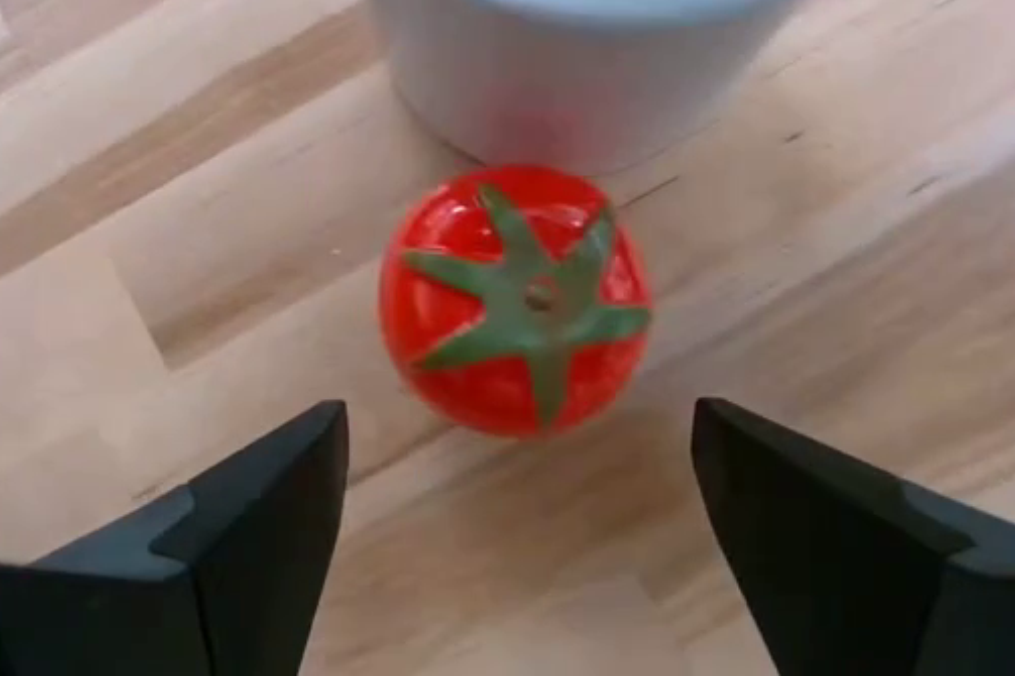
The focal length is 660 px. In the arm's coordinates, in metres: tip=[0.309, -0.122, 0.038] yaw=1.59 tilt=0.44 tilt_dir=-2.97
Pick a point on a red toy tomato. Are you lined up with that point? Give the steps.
Red toy tomato: at (515, 289)
Going straight down, the gripper lands at: (529, 419)
Error right in the picture: about -0.003 m
Error up in the picture: about 0.023 m
Picture right, in the arm's axes = (cos(yaw), sin(yaw)) = (cos(1.59), sin(1.59)) = (-0.019, 1.000)
Picture up, in the arm's axes = (-sin(yaw), cos(yaw)) = (-1.000, -0.019)
Move = error right * picture right + error up * picture up = -0.003 * (-0.019, 1.000) + 0.023 * (-1.000, -0.019) = (-0.023, -0.003) m
Goal = tip + move = (0.309, -0.122) + (-0.023, -0.003) = (0.286, -0.125) m
Length of the move = sqrt((-0.023)^2 + (-0.003)^2) = 0.023 m
Lined up (within 0.02 m)? 0.023 >= 0.02, so no
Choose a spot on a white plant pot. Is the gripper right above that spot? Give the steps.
White plant pot: at (564, 69)
Going straight down, the gripper lands at: (529, 419)
Error right in the picture: about 0.005 m
Error up in the picture: about 0.058 m
Picture right, in the arm's axes = (cos(yaw), sin(yaw)) = (cos(1.59), sin(1.59)) = (-0.019, 1.000)
Picture up, in the arm's axes = (-sin(yaw), cos(yaw)) = (-1.000, -0.019)
Move = error right * picture right + error up * picture up = 0.005 * (-0.019, 1.000) + 0.058 * (-1.000, -0.019) = (-0.058, 0.004) m
Goal = tip + move = (0.309, -0.122) + (-0.058, 0.004) = (0.251, -0.118) m
Length of the move = sqrt((-0.058)^2 + 0.004^2) = 0.058 m
Lined up (within 0.02 m)? 0.058 >= 0.02, so no
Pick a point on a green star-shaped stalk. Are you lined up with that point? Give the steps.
Green star-shaped stalk: at (549, 315)
Going straight down, the gripper lands at: (529, 419)
Error right in the picture: about 0.003 m
Error up in the picture: about 0.019 m
Picture right, in the arm's axes = (cos(yaw), sin(yaw)) = (cos(1.59), sin(1.59)) = (-0.019, 1.000)
Picture up, in the arm's axes = (-sin(yaw), cos(yaw)) = (-1.000, -0.019)
Move = error right * picture right + error up * picture up = 0.003 * (-0.019, 1.000) + 0.019 * (-1.000, -0.019) = (-0.019, 0.003) m
Goal = tip + move = (0.309, -0.122) + (-0.019, 0.003) = (0.290, -0.119) m
Length of the move = sqrt((-0.019)^2 + 0.003^2) = 0.019 m
Lined up (within 0.02 m)? 0.019 < 0.02, so yes
